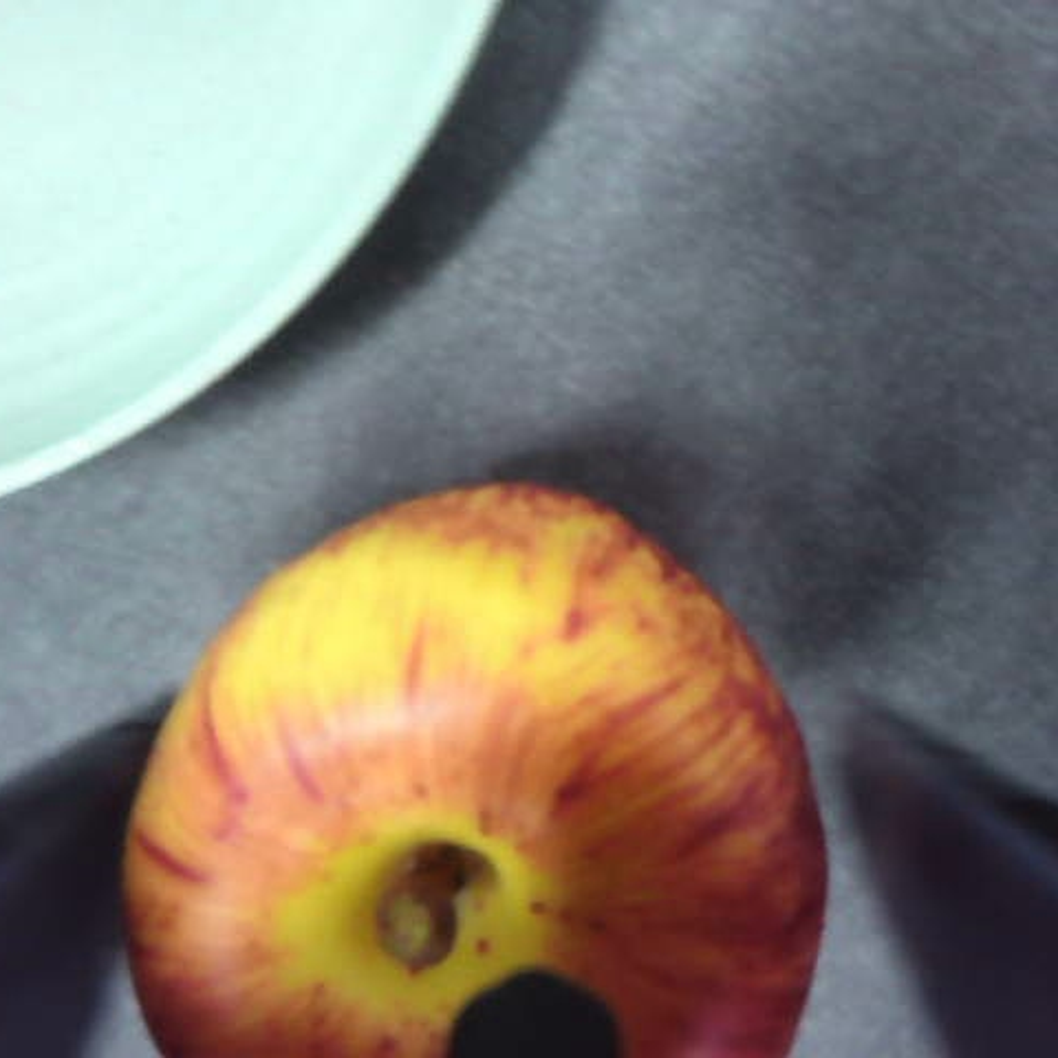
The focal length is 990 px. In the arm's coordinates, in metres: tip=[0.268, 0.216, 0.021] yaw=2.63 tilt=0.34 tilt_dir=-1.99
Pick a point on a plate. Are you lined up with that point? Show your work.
Plate: at (38, 219)
Going straight down, the gripper lands at: (517, 718)
Error right in the image ≈ -0.068 m
Error up in the image ≈ 0.067 m
Image right, in the arm's axes = (cos(yaw), sin(yaw)) = (cos(2.63), sin(2.63)) = (-0.872, 0.490)
Image up, in the arm's axes = (-sin(yaw), cos(yaw)) = (-0.490, -0.872)
Move = error right × image right + error up × image up = -0.068 × (-0.872, 0.490) + 0.067 × (-0.490, -0.872) = (0.026, -0.092) m
New position = tip + move = (0.268, 0.216) + (0.026, -0.092) = (0.294, 0.124) m
Distance to move = √(0.026² + (-0.092)²) = 0.096 m
Lined up (within 0.02 m)? 0.096 ≥ 0.02, so no
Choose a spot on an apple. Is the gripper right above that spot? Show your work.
Apple: at (481, 730)
Going straight down, the gripper lands at: (517, 718)
Error right in the image ≈ -0.001 m
Error up in the image ≈ 0.011 m
Image right, in the arm's axes = (cos(yaw), sin(yaw)) = (cos(2.63), sin(2.63)) = (-0.872, 0.490)
Image up, in the arm's axes = (-sin(yaw), cos(yaw)) = (-0.490, -0.872)
Move = error right × image right + error up × image up = -0.001 × (-0.872, 0.490) + 0.011 × (-0.490, -0.872) = (-0.005, -0.010) m
New position = tip + move = (0.268, 0.216) + (-0.005, -0.010) = (0.263, 0.206) m
Distance to move = √((-0.005)² + (-0.010)²) = 0.011 m
Lined up (within 0.02 m)? 0.011 < 0.02, so yes
